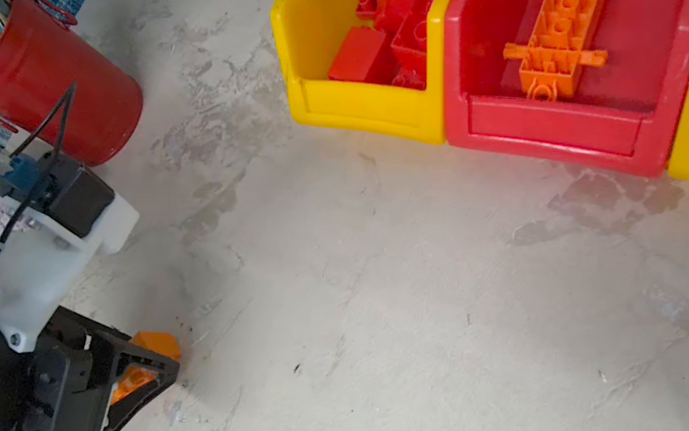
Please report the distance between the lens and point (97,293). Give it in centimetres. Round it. 44 cm
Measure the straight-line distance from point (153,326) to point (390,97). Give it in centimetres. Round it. 25 cm
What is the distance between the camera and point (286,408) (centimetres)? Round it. 32 cm
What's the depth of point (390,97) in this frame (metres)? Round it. 0.32 m
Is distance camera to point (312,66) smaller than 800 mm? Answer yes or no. Yes
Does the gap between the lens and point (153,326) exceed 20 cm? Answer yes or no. Yes
